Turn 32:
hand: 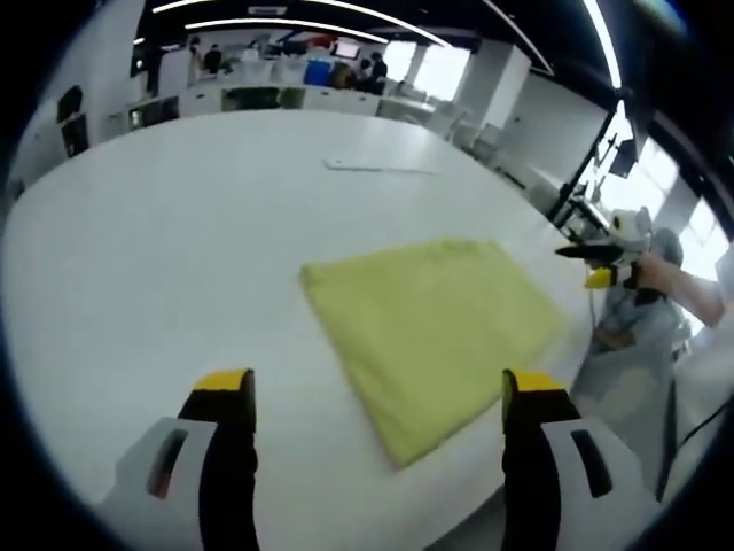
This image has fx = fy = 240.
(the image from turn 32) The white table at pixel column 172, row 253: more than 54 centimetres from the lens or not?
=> no
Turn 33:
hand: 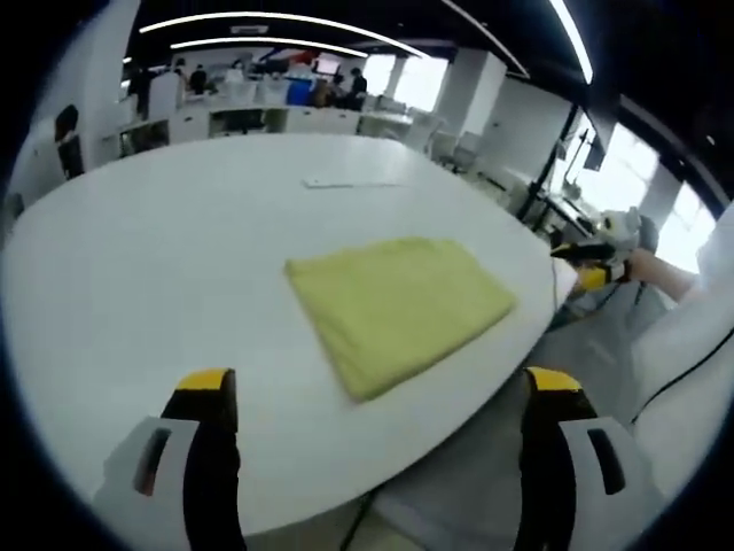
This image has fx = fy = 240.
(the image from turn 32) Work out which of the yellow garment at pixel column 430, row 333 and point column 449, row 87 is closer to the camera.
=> the yellow garment at pixel column 430, row 333
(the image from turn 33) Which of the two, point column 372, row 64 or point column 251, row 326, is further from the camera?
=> point column 372, row 64
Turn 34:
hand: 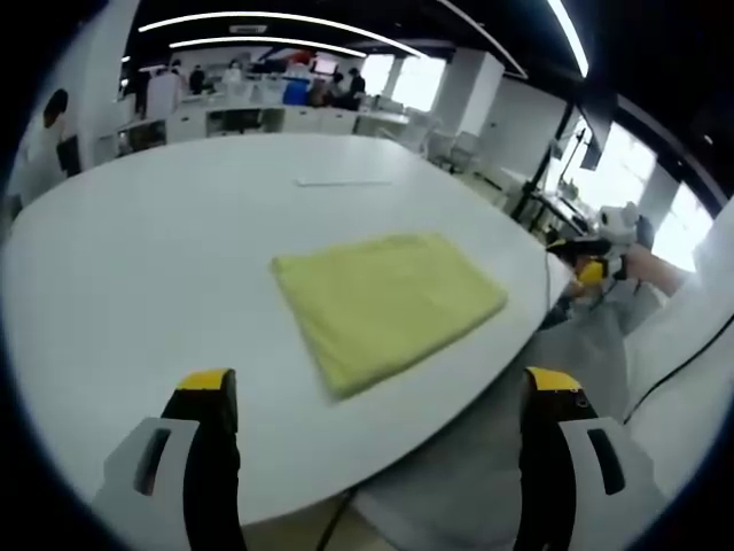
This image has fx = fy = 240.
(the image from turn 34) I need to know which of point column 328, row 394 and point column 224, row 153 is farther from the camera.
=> point column 224, row 153
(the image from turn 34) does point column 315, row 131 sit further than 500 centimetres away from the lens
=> no
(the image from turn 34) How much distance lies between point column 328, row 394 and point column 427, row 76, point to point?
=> ~744.1 centimetres
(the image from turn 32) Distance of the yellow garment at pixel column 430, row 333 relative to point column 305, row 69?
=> ~252.5 centimetres
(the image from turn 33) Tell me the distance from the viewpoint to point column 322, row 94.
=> ~200.2 centimetres
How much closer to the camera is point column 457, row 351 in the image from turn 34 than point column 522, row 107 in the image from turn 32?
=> 329.5 centimetres
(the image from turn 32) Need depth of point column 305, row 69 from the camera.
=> ~165.5 centimetres
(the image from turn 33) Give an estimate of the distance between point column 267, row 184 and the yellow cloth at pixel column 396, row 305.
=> ~43.9 centimetres
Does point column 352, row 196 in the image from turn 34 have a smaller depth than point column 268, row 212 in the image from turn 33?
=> no
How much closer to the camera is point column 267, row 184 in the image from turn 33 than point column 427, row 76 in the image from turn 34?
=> 453.0 centimetres
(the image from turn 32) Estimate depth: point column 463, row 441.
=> ~17.6 centimetres
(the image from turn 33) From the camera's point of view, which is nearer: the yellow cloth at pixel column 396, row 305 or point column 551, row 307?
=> the yellow cloth at pixel column 396, row 305
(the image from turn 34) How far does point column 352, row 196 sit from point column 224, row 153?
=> ~51.6 centimetres
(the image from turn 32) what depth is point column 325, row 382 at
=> ~18.9 centimetres
